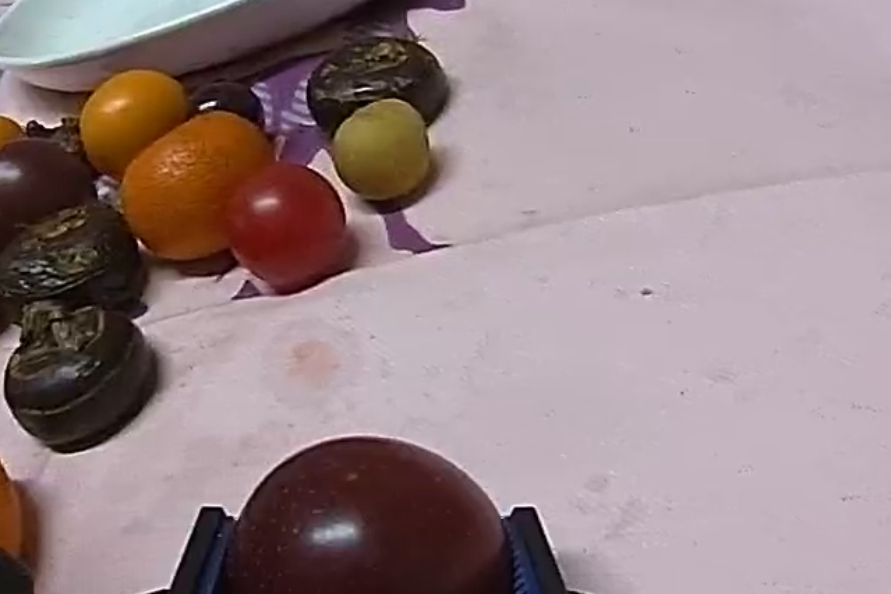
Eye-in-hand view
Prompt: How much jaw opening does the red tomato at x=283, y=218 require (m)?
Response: Approximately 0.028m.

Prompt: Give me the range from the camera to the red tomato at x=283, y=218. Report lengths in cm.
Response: Approximately 19.8cm.

